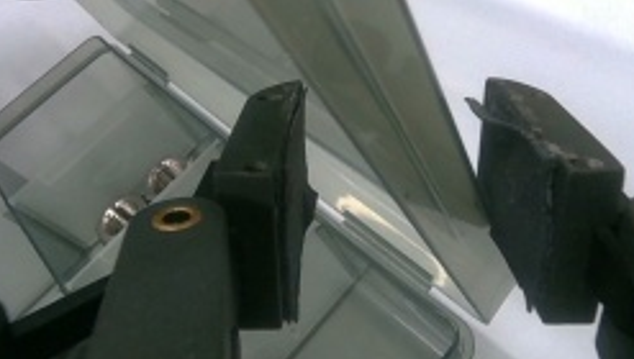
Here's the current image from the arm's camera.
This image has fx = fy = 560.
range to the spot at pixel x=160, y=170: 23 centimetres.
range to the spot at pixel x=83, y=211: 22 centimetres.
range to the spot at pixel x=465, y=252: 11 centimetres.
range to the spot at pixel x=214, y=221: 7 centimetres.
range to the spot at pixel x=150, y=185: 23 centimetres.
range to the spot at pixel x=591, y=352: 15 centimetres.
